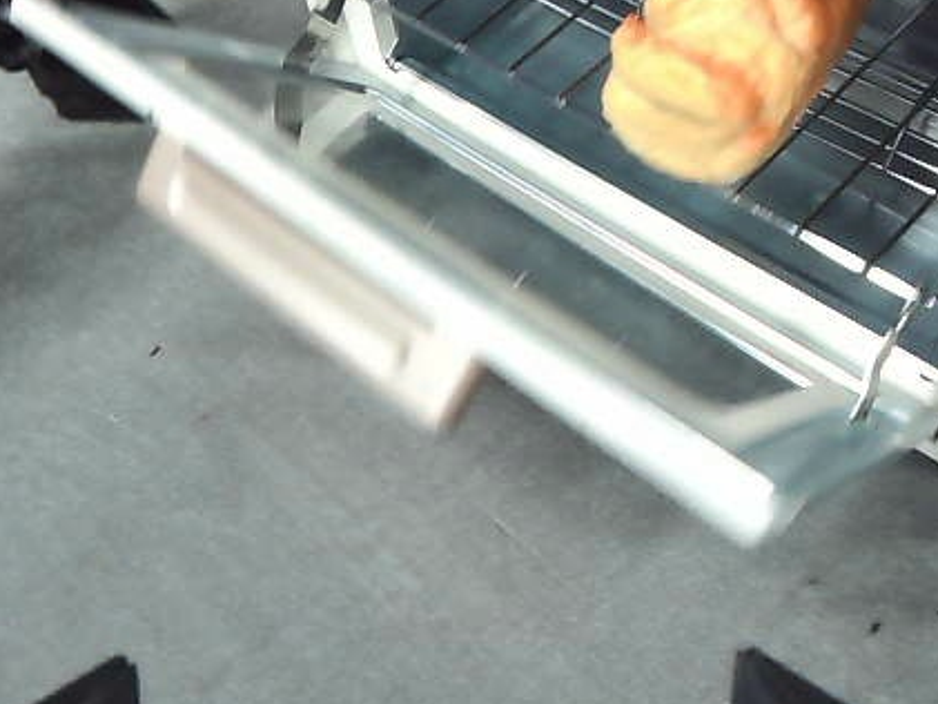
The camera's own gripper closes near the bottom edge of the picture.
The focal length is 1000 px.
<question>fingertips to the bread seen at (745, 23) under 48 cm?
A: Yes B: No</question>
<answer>A</answer>
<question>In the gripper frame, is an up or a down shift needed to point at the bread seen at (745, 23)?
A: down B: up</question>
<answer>B</answer>
